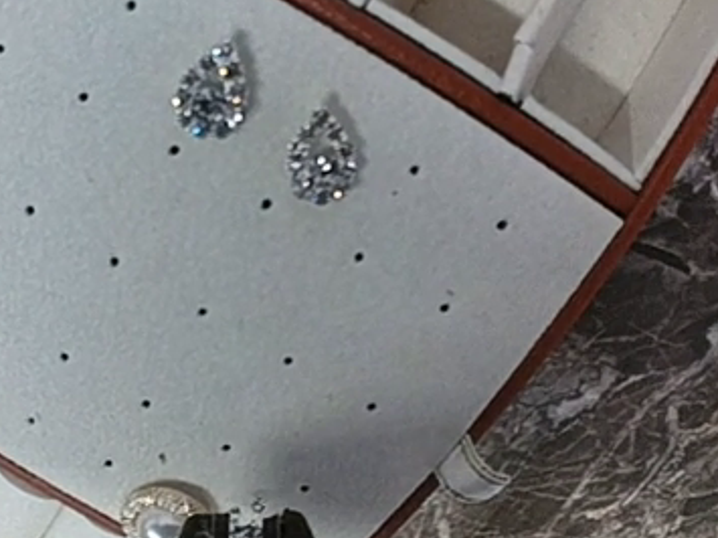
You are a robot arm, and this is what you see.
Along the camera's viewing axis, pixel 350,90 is 8.7 centimetres out.
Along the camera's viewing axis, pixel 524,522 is 14.2 centimetres out.
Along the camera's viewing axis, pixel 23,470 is 10.5 centimetres out.
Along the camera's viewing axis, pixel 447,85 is 8.8 centimetres out.
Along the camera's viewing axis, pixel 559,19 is 9.5 centimetres out.
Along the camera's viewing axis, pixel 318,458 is 10.5 centimetres out.
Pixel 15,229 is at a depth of 9.1 centimetres.
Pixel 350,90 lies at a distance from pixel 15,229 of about 5.2 centimetres.
